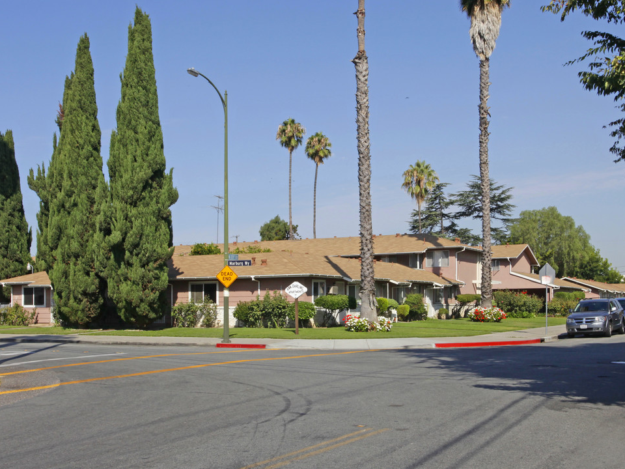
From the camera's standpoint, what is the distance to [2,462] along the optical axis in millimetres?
6818

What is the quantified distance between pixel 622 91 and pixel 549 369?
26.1ft

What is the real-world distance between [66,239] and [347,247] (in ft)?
77.4

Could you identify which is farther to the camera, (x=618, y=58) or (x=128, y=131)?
(x=128, y=131)

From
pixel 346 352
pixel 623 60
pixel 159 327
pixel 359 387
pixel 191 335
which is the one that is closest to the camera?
pixel 623 60

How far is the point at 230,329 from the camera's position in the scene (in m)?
29.0

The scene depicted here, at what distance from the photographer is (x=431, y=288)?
47799 mm

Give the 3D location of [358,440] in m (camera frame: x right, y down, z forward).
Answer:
(0.55, 2.45, 7.60)

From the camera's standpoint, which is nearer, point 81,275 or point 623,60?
point 623,60

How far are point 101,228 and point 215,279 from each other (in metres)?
6.39

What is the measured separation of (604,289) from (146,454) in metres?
72.3

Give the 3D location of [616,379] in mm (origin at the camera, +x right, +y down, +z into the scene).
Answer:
(6145, 2925, 12816)

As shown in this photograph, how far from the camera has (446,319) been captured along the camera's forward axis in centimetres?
4548

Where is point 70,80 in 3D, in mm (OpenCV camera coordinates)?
(-12604, -8024, 33439)

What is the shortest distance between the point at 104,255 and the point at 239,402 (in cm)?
2165

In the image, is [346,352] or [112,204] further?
[112,204]

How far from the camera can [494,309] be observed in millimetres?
40205

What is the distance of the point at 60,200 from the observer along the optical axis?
32.6 meters

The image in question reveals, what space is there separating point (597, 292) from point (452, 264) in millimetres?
34496

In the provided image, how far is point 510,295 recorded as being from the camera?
47509 millimetres

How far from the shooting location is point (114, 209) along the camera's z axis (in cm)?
2969

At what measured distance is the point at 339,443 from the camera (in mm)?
7387

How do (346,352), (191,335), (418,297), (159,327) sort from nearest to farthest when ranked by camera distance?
(346,352) → (191,335) → (159,327) → (418,297)
